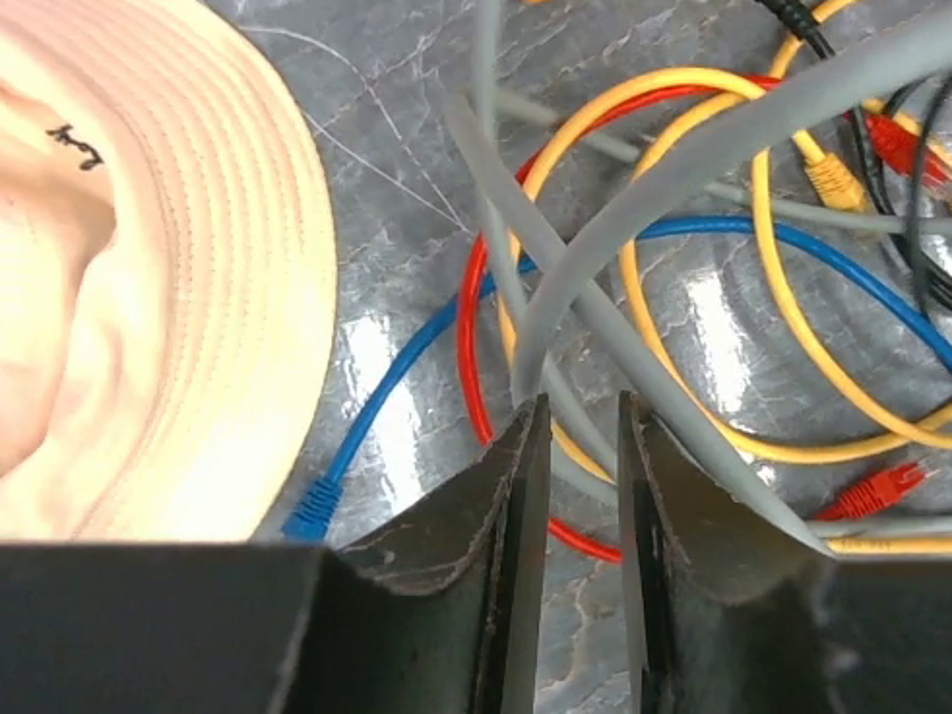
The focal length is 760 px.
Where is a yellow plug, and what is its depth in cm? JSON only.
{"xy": [836, 185], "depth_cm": 29.6}
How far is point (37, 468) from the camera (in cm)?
21.4
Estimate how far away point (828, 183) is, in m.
0.30
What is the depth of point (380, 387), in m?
0.28
